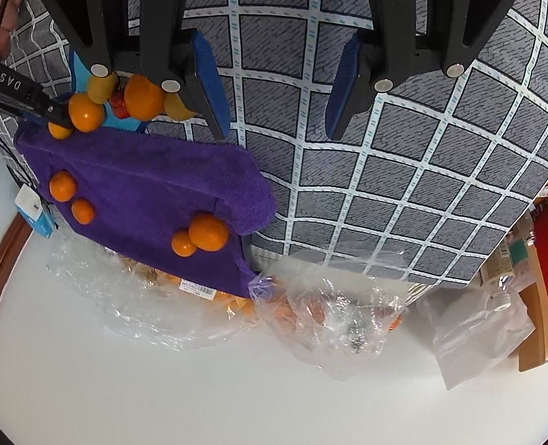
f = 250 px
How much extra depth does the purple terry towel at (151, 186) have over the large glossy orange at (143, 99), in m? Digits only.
0.101
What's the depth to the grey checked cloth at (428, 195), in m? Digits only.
0.161
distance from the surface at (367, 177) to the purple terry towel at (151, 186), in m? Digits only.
0.199
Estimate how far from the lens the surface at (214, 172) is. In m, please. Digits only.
0.158
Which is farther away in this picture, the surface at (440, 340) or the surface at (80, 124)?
surface at (440, 340)
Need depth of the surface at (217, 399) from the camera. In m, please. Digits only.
0.364
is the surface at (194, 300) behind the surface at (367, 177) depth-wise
Yes.
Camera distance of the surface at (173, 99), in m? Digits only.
0.129
